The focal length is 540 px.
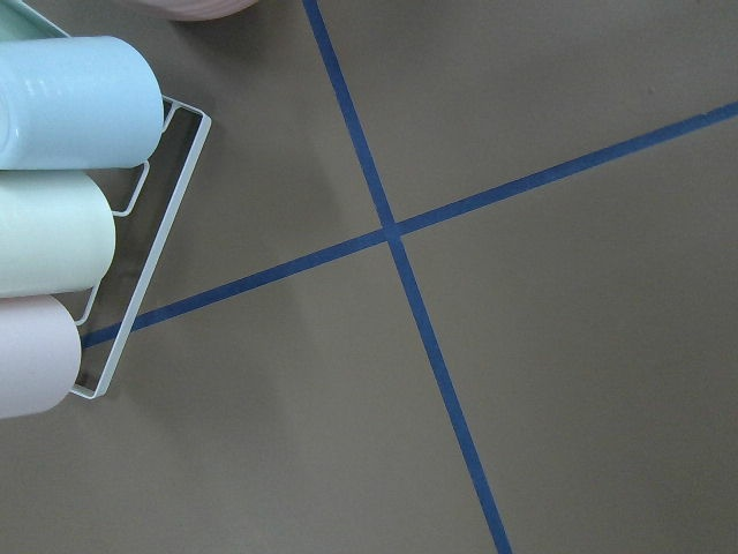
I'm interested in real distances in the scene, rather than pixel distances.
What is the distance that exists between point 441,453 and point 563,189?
208 millimetres

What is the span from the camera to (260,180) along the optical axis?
0.399m

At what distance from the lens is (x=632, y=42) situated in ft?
1.247

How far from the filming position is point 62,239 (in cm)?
29.1

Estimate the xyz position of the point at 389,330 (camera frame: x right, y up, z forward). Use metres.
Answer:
(0.014, -0.037, 0.391)

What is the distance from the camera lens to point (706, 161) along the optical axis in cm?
37.5

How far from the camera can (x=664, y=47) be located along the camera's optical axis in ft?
1.241

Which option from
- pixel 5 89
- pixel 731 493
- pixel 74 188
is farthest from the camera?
pixel 731 493

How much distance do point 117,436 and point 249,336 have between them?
0.419ft

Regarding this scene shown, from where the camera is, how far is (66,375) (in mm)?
308

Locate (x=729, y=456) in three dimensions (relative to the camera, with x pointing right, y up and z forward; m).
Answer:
(0.250, -0.123, 0.371)

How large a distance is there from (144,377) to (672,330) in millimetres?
385

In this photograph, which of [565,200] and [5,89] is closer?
[5,89]

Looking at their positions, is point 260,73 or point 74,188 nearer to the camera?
point 74,188

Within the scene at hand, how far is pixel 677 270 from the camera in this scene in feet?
1.231

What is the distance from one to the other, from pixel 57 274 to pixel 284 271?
0.149 m

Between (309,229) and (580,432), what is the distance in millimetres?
242

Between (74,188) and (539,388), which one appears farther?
(539,388)

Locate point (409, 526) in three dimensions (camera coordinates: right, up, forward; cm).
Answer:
(2.9, -17.8, 38.7)

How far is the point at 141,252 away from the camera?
1.325 ft

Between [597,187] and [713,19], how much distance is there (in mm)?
144

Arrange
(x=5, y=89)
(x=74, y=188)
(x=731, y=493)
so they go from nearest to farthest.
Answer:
(x=5, y=89), (x=74, y=188), (x=731, y=493)

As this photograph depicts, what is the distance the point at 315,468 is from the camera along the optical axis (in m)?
0.393
